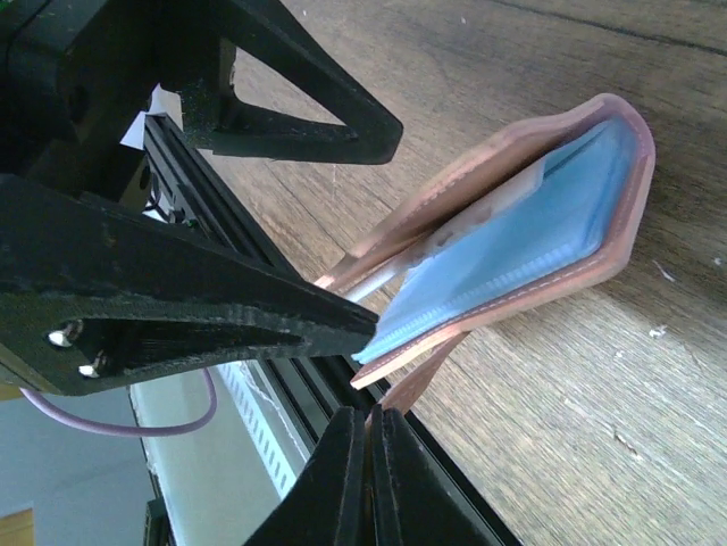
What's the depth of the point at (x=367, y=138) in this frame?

I'd estimate 14.0 cm.

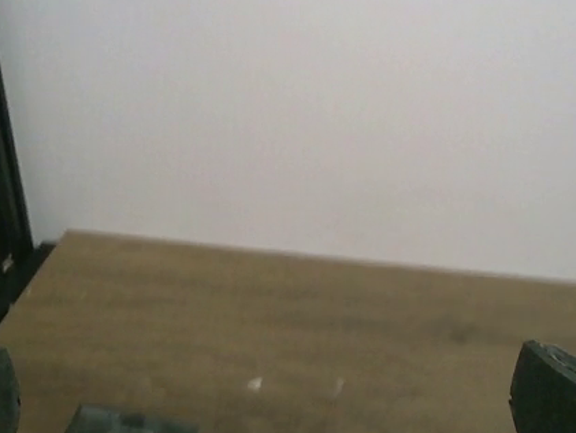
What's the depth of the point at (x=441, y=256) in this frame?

I'd estimate 53.7 cm.

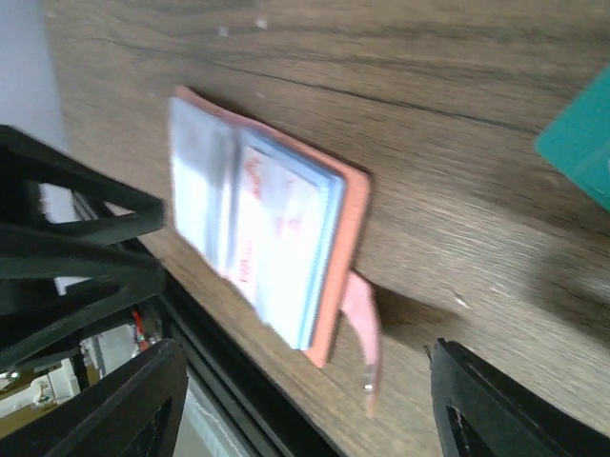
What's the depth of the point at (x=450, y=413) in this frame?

I'd estimate 8.5 cm.

